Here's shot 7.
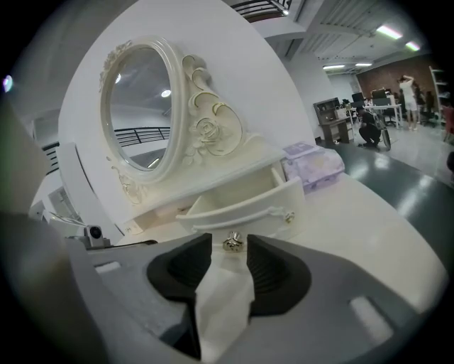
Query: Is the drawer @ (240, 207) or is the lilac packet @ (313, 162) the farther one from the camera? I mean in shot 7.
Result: lilac packet
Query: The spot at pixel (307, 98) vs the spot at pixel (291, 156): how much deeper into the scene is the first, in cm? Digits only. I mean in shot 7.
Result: 191.2
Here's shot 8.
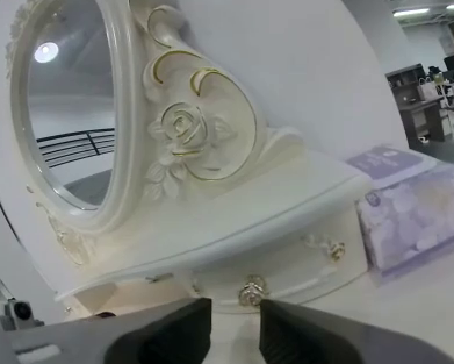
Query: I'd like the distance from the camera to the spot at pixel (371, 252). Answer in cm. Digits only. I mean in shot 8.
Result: 9.5
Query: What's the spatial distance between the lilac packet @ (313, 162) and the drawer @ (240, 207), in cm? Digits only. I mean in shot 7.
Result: 15.5
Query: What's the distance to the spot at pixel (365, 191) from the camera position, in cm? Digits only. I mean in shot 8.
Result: 8.2
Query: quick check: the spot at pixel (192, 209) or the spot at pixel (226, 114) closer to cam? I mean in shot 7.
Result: spot at pixel (192, 209)
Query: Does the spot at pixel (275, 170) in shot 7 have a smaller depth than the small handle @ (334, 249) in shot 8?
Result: No
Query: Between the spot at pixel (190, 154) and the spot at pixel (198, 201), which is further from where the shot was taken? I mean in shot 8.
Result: spot at pixel (198, 201)
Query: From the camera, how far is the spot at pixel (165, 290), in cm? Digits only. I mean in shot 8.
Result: 27.2
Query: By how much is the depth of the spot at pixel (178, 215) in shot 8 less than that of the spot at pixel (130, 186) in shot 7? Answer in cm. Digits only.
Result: 14.9
